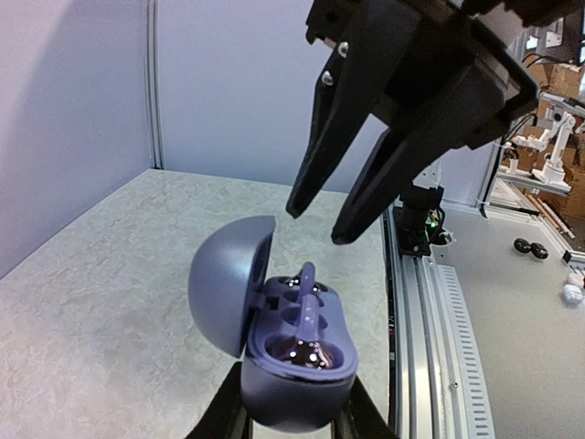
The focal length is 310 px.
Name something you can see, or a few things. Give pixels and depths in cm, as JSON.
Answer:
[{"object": "greyish-lavender charging case", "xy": [292, 366], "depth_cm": 6.0}]

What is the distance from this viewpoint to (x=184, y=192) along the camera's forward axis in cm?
78.6

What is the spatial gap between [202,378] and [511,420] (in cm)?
40.5

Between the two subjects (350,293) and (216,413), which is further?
(350,293)

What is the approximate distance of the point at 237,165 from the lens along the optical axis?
0.929m

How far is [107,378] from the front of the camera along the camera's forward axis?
31.4 centimetres

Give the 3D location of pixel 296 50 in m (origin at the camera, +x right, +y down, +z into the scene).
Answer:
(0.018, -0.428, 0.733)

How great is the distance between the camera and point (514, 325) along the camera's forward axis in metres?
0.417

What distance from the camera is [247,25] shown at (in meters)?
0.725

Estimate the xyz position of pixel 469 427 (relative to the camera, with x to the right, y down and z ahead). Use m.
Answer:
(0.218, 0.257, 0.274)

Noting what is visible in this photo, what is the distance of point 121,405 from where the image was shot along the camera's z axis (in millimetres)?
286

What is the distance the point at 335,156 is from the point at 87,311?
487 millimetres

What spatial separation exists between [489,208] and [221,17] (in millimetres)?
956

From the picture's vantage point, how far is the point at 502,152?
0.706 m

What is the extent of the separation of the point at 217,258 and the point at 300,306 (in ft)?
0.085

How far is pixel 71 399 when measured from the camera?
274 millimetres

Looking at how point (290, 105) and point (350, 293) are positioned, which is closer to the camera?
point (350, 293)
